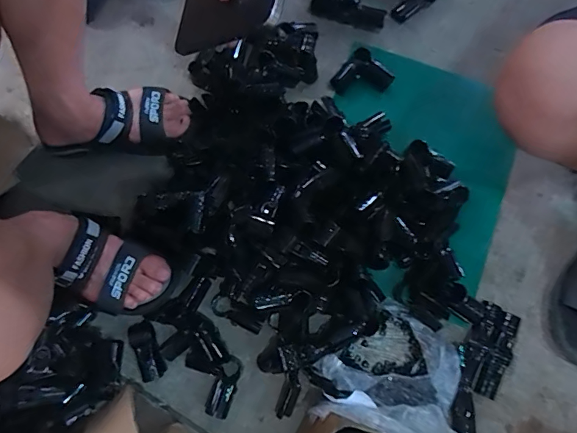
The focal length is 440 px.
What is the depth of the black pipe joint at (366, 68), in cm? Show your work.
Edges: (371, 54), (334, 91)
True size: about 8.8 cm
Size in the image = sqrt((371 - 334)^2 + (91 - 54)^2) = 52 px
Distance from the camera = focal length * true size / size in the image = 440 * 8.8 / 52 = 74.5 cm
